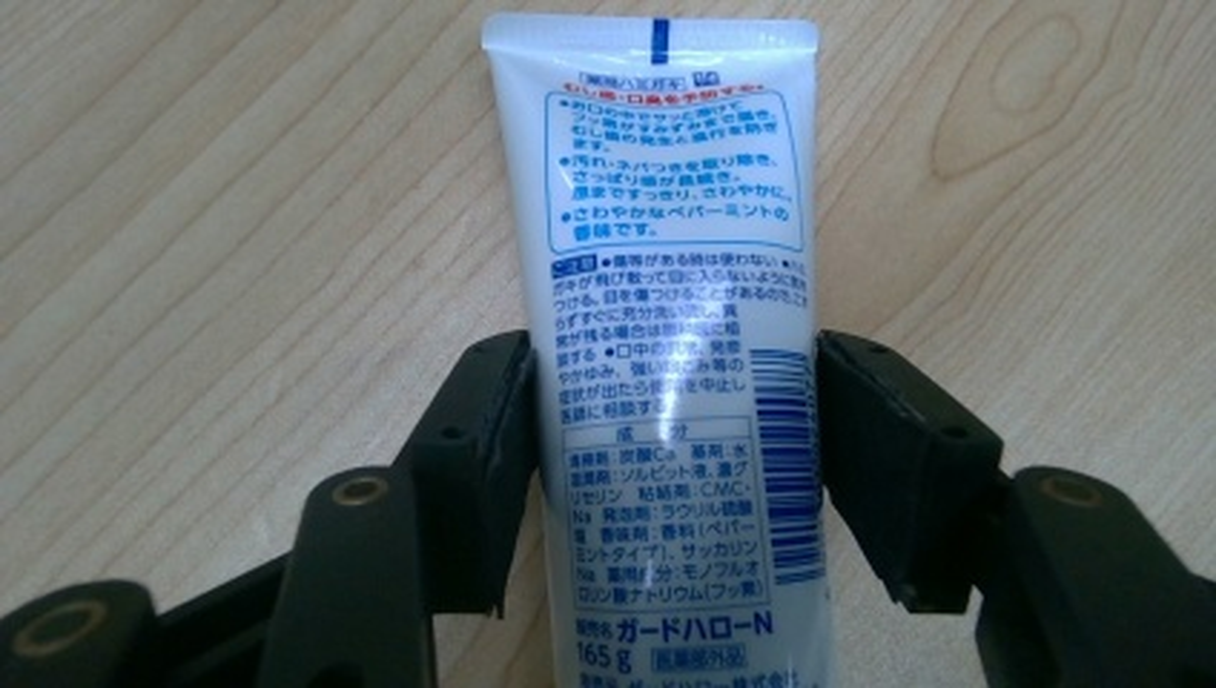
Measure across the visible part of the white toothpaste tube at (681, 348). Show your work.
Physical size ≈ 3.6 cm
Opposite edges: (538, 352), (816, 346)
Apparent size = √((816 - 538)² + (352 - 346)²) = 278 px
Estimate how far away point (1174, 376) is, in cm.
11.9
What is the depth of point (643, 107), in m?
0.106
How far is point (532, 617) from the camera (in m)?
0.111
